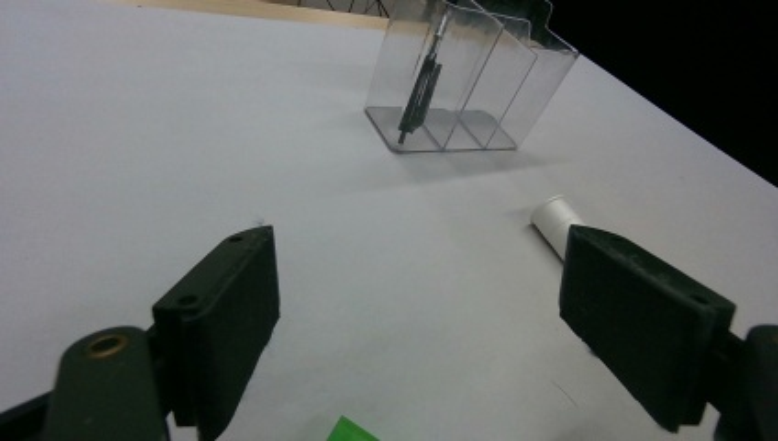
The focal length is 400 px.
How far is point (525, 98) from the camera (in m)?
0.29
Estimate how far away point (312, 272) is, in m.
0.19
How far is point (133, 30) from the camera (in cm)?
28.9
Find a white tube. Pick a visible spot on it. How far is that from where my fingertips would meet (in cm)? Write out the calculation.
Where the fingertips would meet: at (422, 247), depth ≈ 11.4 cm
White tube: at (555, 215), depth ≈ 24.7 cm
Ahead = object depth − fingertip depth = 24.7 − 11.4 = 13.3 cm
Right of the fingertips ≈ 9.4 cm
Down from the fingertips ≈ -1.1 cm
Straight-line distance = √(ahead² + right² + down²) = √(13.3² + 9.4² + (-1.1)²) = 16.3 cm
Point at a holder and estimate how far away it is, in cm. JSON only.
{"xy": [474, 65], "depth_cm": 24.7}
